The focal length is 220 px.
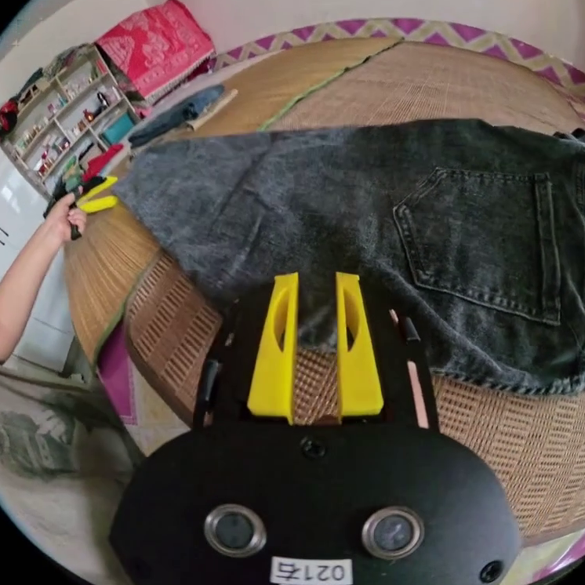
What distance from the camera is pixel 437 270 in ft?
0.547

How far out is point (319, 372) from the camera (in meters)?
0.187

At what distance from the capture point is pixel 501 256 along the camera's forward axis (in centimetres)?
14.4

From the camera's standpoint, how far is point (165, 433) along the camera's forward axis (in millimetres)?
216

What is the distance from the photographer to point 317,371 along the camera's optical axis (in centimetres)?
18.8

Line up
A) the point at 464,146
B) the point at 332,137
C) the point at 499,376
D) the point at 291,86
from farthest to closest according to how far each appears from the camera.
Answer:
1. the point at 291,86
2. the point at 332,137
3. the point at 464,146
4. the point at 499,376

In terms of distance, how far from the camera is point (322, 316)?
0.602ft

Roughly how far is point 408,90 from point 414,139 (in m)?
0.325

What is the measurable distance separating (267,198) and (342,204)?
0.097 meters

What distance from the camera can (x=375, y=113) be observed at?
1.021 ft

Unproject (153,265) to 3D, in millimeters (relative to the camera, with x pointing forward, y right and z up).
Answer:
(319, -223, 39)

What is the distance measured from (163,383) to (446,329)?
298mm

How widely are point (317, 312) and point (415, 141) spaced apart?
0.240 metres

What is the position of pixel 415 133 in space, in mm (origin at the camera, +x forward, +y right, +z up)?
(204, 148, 197)

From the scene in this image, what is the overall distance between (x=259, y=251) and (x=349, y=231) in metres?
0.097

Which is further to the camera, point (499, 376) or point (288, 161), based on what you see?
point (288, 161)

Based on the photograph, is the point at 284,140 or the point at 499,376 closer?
the point at 499,376

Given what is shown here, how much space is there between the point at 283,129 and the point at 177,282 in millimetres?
334

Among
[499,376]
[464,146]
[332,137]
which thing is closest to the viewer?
[499,376]

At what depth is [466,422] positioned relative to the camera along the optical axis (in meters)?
0.134

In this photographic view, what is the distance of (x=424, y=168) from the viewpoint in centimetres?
20.3

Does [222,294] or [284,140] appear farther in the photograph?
[284,140]

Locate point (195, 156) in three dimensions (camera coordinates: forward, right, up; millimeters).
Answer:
(385, -208, 272)
